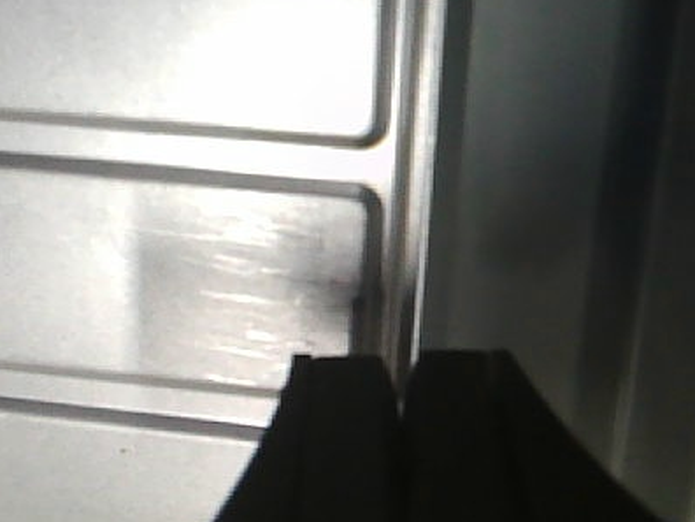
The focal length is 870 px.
Measured in 3D, the distance from the spot at <188, 43> to the spot at <81, 410> is 3 in.
Comparing the spot at <81, 410> and the spot at <188, 43>, the more distant object is the spot at <81, 410>.
The camera depth at the spot at <397, 427> is 4 in.
The camera is separated from the spot at <623, 292> by 6 in.
Along the camera's viewing axis, the spot at <690, 338> is 6 in out.
The range from the camera to the spot at <574, 412> is 6 in.
In camera coordinates, the spot at <81, 319> has a depth of 6 in.
